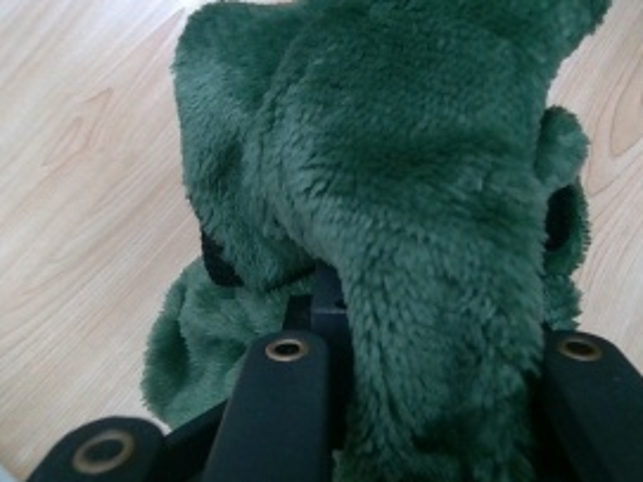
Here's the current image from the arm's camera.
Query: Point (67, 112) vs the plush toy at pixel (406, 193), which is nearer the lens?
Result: Closer: the plush toy at pixel (406, 193)
